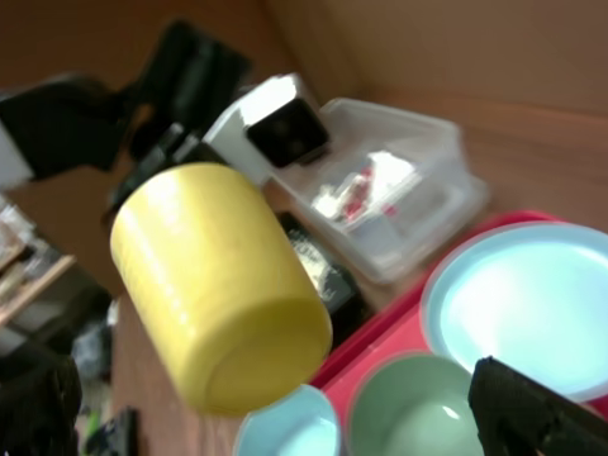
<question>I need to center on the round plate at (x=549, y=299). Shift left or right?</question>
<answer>Right</answer>
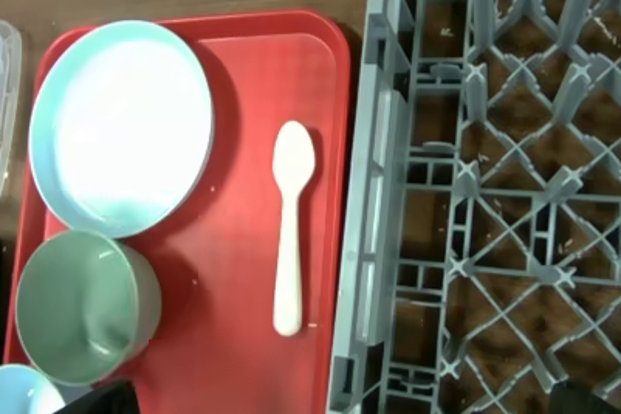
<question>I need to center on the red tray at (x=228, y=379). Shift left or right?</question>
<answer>Left</answer>
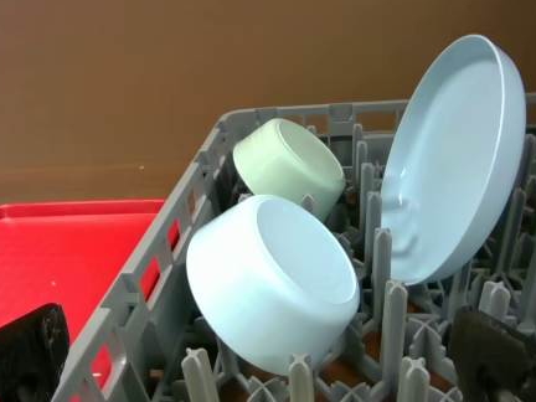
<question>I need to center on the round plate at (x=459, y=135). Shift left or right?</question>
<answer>Right</answer>
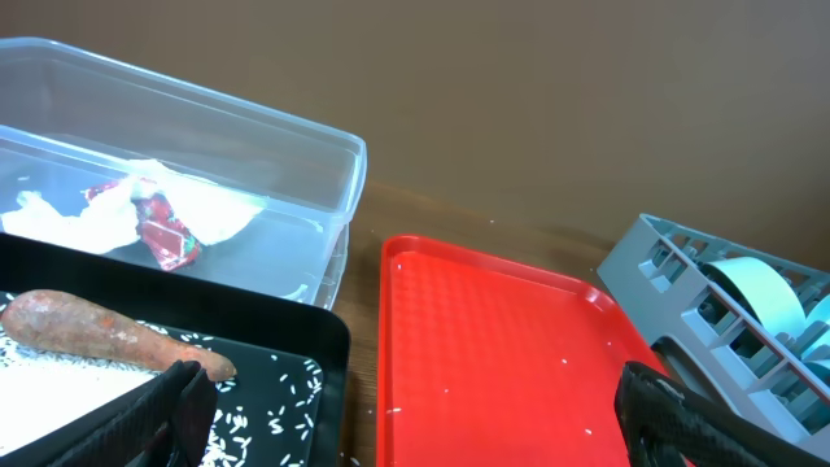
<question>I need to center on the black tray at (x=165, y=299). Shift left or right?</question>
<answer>Left</answer>
